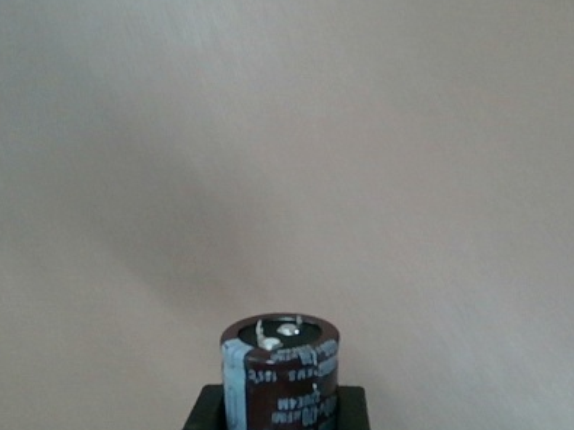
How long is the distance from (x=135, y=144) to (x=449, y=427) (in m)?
0.183

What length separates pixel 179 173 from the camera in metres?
0.239

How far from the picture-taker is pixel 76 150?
23.9 centimetres

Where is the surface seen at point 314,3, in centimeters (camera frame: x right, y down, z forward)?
(1.2, -8.7, 23.4)

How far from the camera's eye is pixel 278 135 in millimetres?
237

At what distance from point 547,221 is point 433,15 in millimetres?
101

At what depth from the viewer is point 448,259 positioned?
23.9cm

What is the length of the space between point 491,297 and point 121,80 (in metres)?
0.182

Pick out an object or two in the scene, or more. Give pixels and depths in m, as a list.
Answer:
- electrolytic capacitor [279,408]: 0.131 m

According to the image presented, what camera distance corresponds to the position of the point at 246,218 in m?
0.239

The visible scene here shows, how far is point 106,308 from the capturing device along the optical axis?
24.2 centimetres

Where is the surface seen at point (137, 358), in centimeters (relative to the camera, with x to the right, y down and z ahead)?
(-6.4, 6.1, 24.4)

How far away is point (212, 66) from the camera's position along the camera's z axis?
236 millimetres

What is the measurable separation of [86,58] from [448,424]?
0.220 meters

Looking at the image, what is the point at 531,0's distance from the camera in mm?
232
